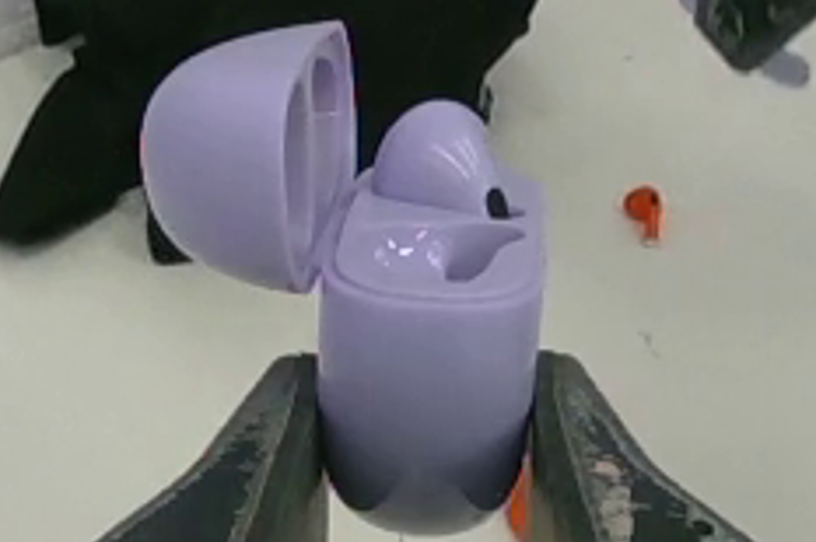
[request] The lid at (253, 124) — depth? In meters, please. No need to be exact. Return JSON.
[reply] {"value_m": 0.12}
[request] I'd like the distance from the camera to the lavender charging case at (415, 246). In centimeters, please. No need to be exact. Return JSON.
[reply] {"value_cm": 12}
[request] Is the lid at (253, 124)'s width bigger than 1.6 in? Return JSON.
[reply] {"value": false}
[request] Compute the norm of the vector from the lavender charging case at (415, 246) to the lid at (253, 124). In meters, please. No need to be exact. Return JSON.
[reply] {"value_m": 0.02}
